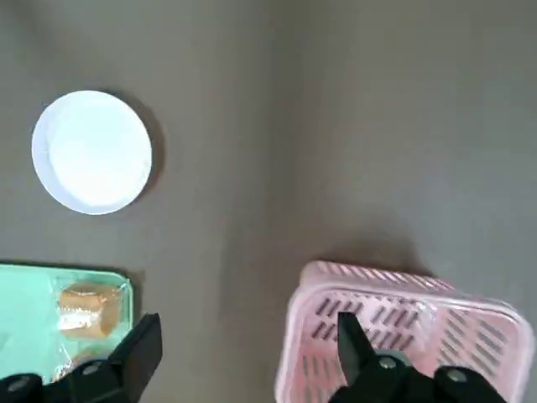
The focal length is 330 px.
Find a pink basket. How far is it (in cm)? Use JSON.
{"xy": [414, 315], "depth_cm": 52.3}
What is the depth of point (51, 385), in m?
0.101
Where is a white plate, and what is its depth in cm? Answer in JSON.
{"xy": [90, 140], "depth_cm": 49.8}
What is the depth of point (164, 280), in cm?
52.9
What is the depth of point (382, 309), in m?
0.522
